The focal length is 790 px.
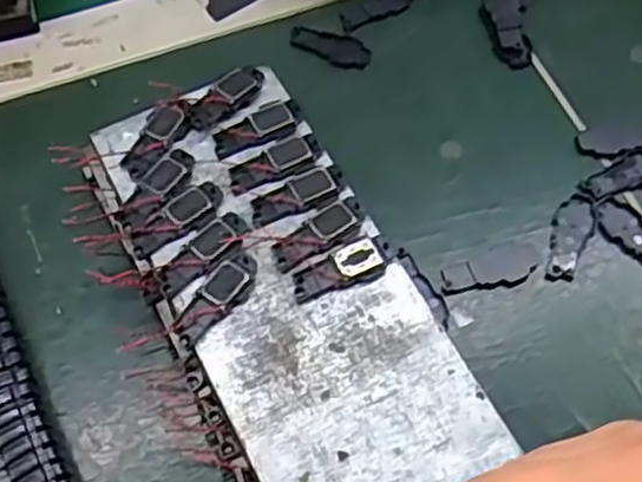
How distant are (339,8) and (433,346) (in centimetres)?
18.7

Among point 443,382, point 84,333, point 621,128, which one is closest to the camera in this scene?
point 443,382

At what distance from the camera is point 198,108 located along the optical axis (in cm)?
31.4

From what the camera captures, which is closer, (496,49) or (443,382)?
(443,382)

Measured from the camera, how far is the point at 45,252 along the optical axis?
1.048 feet

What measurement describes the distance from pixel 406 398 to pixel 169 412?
0.09 metres

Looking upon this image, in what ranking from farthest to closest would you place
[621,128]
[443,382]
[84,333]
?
1. [621,128]
2. [84,333]
3. [443,382]

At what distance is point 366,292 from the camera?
280 mm

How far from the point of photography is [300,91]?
1.182 ft

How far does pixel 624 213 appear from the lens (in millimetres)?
327

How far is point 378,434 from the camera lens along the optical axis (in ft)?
0.84

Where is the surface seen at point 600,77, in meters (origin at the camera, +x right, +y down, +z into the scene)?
(0.128, -0.075, 0.364)

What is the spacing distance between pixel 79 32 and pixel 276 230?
0.16 metres

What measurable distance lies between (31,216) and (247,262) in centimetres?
10.6

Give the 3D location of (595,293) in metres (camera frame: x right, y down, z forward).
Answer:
(0.108, 0.021, 0.310)

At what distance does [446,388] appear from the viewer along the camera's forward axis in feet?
0.87

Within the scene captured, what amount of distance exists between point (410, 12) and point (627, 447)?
10.00 inches

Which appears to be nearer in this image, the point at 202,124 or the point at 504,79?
the point at 202,124

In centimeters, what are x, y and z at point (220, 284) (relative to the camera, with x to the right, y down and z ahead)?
(-3.6, 1.5, 27.8)

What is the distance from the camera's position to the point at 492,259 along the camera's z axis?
31.6cm

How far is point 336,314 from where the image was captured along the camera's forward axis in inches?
10.88

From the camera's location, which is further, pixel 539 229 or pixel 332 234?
pixel 539 229

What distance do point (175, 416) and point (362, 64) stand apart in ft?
0.60
